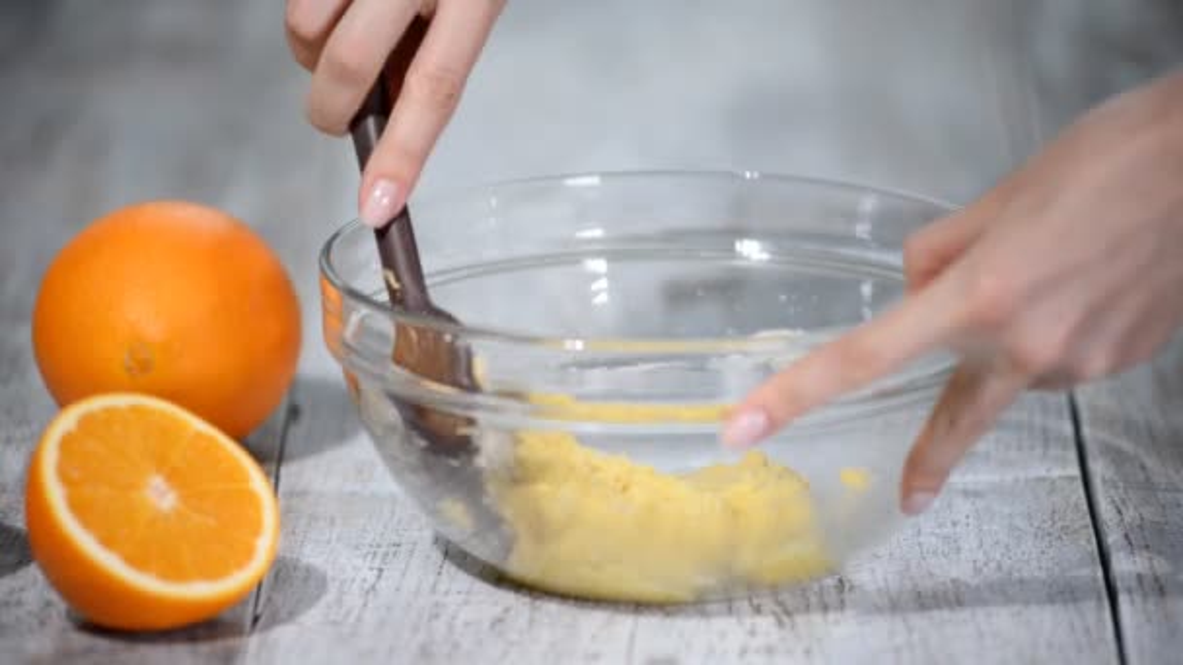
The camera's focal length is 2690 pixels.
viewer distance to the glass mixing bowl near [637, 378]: 79.9 centimeters
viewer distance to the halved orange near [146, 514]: 80.9 centimeters
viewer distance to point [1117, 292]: 73.9 centimeters
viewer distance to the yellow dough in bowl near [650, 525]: 80.5 centimeters
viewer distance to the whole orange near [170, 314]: 91.6 centimeters
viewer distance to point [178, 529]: 81.0 centimeters
